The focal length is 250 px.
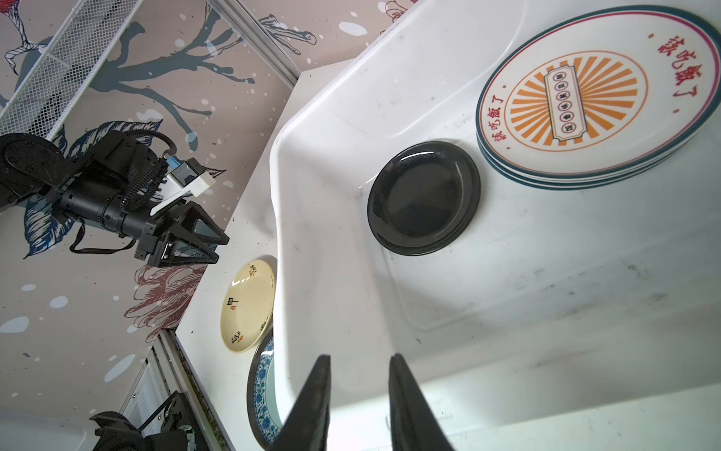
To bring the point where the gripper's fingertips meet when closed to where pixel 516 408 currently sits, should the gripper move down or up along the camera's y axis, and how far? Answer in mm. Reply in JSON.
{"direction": "down", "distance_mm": 27}

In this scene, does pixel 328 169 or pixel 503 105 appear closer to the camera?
pixel 503 105

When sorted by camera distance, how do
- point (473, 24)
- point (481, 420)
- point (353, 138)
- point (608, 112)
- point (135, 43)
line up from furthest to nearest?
point (135, 43) > point (353, 138) > point (473, 24) > point (608, 112) > point (481, 420)

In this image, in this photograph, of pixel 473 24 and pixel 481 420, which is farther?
pixel 473 24

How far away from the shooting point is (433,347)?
27.1 centimetres

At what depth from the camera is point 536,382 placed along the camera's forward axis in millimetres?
111

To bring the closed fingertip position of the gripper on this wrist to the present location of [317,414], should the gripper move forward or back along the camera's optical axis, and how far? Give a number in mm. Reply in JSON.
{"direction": "back", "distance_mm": 27}

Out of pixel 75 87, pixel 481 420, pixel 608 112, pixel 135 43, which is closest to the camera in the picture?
pixel 481 420

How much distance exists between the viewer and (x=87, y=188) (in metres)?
0.354

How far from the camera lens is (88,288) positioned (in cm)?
53.1

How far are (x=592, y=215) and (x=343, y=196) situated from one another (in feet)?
0.953

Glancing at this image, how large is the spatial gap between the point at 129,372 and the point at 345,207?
0.686m

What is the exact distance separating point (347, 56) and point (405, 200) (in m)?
0.435

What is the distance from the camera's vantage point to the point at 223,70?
62.9 cm

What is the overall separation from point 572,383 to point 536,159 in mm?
212

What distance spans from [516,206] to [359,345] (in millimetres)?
217

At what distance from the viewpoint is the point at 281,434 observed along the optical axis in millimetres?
61

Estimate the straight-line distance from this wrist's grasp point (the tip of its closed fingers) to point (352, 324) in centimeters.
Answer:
18.5

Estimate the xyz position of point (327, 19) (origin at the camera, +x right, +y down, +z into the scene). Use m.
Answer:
(-0.068, -0.401, 0.539)

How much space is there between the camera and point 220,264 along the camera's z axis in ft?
1.939

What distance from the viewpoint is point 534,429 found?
0.687ft

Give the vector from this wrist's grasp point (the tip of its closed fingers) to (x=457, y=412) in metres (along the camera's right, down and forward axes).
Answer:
(0.048, 0.036, 0.028)

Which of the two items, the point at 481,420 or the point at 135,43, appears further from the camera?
the point at 135,43

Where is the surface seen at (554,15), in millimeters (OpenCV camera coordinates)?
(214, -212, 279)

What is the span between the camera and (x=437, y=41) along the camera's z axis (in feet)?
0.914

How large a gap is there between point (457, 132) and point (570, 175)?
153mm

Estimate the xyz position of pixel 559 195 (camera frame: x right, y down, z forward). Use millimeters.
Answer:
(200, -24, 253)
